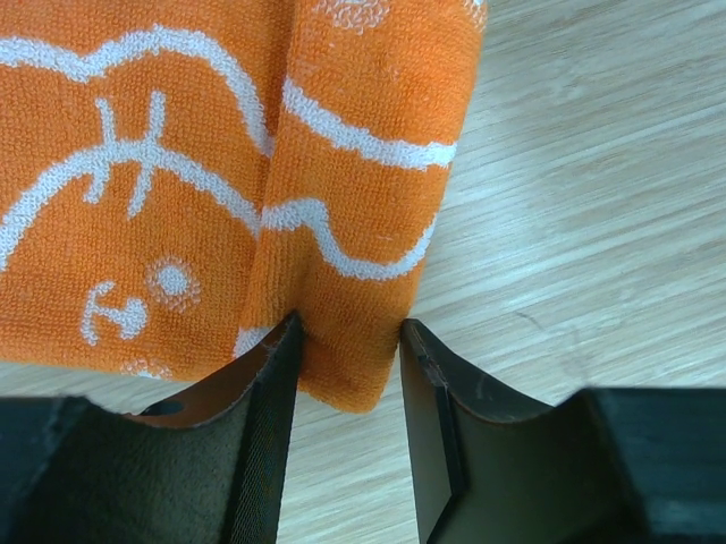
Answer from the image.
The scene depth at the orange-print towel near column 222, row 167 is one hundred twenty-nine millimetres.
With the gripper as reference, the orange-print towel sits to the left.
